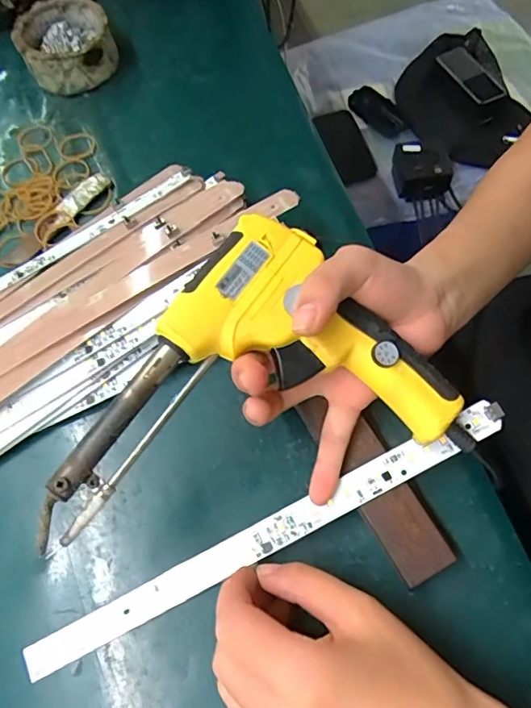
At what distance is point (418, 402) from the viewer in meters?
0.253

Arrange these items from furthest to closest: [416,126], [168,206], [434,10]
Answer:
[434,10]
[416,126]
[168,206]

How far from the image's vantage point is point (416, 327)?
280 mm

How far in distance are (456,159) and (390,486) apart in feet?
2.425

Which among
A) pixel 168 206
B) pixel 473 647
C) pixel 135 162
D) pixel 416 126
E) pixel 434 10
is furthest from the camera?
pixel 434 10

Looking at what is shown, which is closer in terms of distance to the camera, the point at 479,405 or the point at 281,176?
the point at 479,405

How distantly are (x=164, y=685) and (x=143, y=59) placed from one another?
20.13 inches

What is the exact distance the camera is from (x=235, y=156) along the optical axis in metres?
0.402

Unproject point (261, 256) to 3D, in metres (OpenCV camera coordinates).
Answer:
(-0.002, -0.049, 0.254)

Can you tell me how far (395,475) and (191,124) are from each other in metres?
0.331

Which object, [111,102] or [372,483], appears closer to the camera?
[372,483]

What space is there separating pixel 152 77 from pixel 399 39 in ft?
2.431

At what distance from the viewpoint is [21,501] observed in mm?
307

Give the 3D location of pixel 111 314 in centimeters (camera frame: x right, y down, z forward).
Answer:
(-9.9, -2.6, 32.1)

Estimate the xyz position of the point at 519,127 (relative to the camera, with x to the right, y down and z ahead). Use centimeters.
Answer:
(43.2, -38.5, 85.3)

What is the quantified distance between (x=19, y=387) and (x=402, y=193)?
0.677 m

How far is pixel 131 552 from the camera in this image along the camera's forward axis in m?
0.289

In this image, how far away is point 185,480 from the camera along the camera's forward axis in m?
0.305

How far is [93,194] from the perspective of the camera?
398 millimetres

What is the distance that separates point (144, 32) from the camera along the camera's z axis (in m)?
0.509

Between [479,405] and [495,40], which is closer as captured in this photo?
[479,405]

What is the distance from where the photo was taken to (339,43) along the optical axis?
0.981m

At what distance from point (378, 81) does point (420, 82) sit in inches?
3.76
